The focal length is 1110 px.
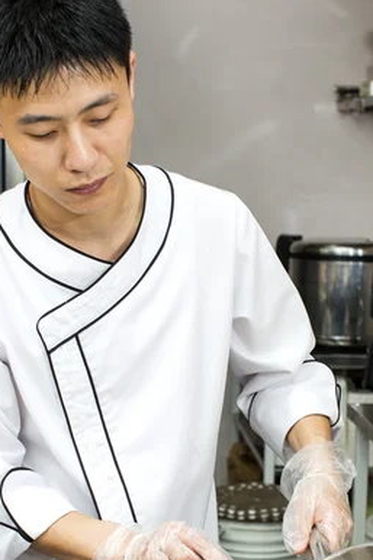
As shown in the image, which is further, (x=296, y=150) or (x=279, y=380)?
(x=296, y=150)

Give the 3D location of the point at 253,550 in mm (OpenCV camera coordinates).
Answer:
(183, 740, 3009)

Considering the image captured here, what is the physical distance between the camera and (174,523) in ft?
4.33

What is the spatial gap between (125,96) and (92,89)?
7 cm

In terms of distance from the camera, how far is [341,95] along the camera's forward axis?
14.4 feet

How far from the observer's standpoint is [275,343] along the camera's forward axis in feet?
5.54

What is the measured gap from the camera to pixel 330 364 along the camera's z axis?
355cm

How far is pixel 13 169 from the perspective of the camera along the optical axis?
3.12 meters

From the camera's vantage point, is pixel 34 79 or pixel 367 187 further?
pixel 367 187

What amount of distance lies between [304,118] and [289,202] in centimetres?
33

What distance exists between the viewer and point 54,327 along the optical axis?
1.50 meters

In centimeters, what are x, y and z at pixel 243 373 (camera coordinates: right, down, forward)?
(9, 15, 173)

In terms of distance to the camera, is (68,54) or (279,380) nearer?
(68,54)

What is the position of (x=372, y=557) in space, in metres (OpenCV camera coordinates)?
(0.22, 0.33, 1.29)

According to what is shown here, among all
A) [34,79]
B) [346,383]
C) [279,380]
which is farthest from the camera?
[346,383]

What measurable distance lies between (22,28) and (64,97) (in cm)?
10

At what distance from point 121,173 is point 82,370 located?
0.90ft

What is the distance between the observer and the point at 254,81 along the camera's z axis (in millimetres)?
4399

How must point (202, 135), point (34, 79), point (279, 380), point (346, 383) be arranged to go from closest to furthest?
point (34, 79) < point (279, 380) < point (346, 383) < point (202, 135)

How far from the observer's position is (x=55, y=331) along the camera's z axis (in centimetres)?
150

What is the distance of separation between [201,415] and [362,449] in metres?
1.33

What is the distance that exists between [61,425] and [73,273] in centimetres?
21

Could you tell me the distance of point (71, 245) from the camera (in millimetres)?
1557
